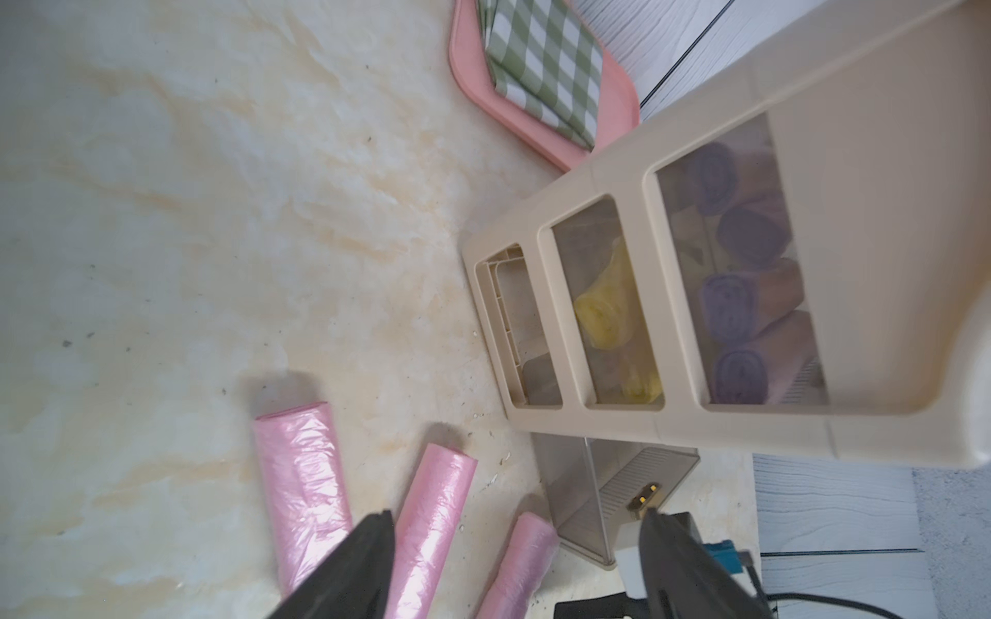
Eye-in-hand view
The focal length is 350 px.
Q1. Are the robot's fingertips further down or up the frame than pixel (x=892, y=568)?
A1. In the frame, the robot's fingertips appear further up.

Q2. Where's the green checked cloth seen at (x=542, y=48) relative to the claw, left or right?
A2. Confirmed: right.

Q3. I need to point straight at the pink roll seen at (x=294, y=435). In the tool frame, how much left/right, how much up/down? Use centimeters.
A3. To center the pink roll seen at (x=294, y=435) on the tool axis, the gripper moves 11.0 cm left and 3.9 cm down.

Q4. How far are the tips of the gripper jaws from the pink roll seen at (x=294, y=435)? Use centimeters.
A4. 13.8 cm.

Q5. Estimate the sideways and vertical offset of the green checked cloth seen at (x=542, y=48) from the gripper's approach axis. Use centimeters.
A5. It's 3.9 cm right and 17.1 cm up in the gripper's frame.

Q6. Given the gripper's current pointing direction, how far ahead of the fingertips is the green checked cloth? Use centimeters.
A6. About 40.2 cm along the axis.

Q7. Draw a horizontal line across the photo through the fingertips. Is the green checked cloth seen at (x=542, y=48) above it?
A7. Yes.

